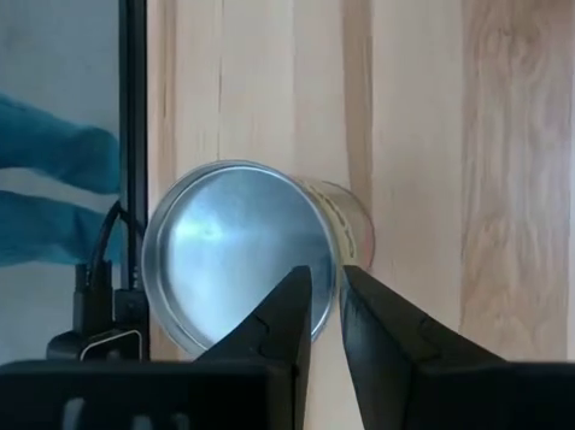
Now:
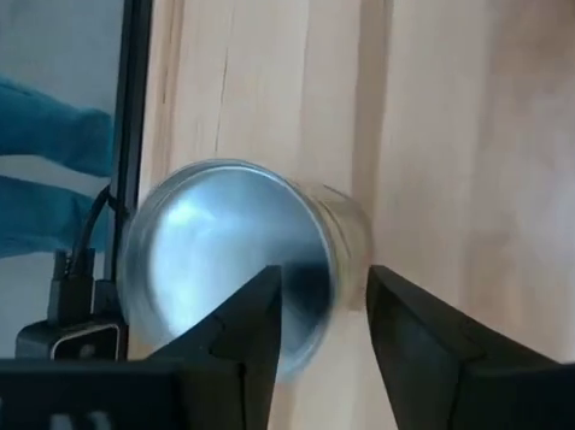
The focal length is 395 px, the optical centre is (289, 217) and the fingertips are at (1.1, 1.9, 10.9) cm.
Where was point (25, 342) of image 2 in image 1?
[56, 351]
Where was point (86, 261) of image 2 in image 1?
[104, 273]
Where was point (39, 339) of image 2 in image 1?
[67, 347]
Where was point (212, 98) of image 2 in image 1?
[210, 108]
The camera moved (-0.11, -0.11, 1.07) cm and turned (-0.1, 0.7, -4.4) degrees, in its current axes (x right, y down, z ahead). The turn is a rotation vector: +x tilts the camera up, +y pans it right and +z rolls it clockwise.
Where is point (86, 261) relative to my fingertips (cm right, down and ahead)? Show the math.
In image 1: (104, 273)
Lens distortion: small
Corrected for the turn = (104, 273) rotated by (0.1, -0.7, 4.4) degrees = (94, 258)
Parallax in x = 94 - 86 = 8 px, too small to triangulate
Estimated depth: about 23.5 cm
Right of the camera = (x - centre x) * depth / focal length = (86 - 289) * 23.5 / 395 = -12.1 cm
Down from the camera = (y - centre y) * depth / focal length = (261 - 217) * 23.5 / 395 = 2.6 cm
From the fingertips = (right, down, depth) - fingertips = (-12.1, 2.6, 23.5) - (1.1, 1.9, 10.9) = (-13.2, 0.7, 12.6) cm
If I closed now, would that point be between the fingertips? no
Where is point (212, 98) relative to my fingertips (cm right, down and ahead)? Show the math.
In image 1: (210, 108)
Lens distortion: small
Corrected for the turn = (210, 108) rotated by (0.1, -0.7, 4.4) degrees = (214, 101)
Parallax in y = 101 - 98 = 3 px, too small to triangulate
Estimated depth: about 21.3 cm
Right of the camera = (x - centre x) * depth / focal length = (212 - 289) * 21.3 / 395 = -4.2 cm
Down from the camera = (y - centre y) * depth / focal length = (98 - 217) * 21.3 / 395 = -6.4 cm
From the fingertips = (right, down, depth) - fingertips = (-4.2, -6.4, 21.3) - (1.1, 1.9, 10.9) = (-5.3, -8.3, 10.4) cm
If I closed now, would that point be between the fingertips? no
